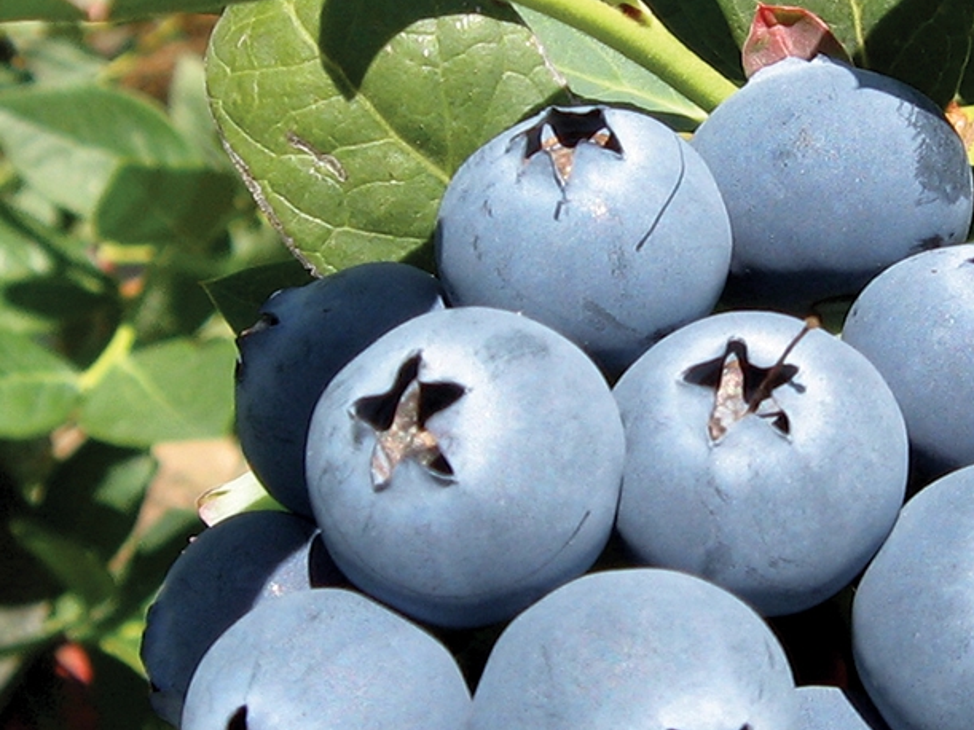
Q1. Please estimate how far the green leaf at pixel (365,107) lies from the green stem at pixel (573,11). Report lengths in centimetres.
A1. About 1.5 cm.

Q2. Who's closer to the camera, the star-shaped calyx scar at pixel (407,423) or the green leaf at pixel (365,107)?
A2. The star-shaped calyx scar.

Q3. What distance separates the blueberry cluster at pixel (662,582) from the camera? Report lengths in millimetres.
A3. About 127 mm.

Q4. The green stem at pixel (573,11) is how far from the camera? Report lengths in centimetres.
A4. About 15.2 cm.

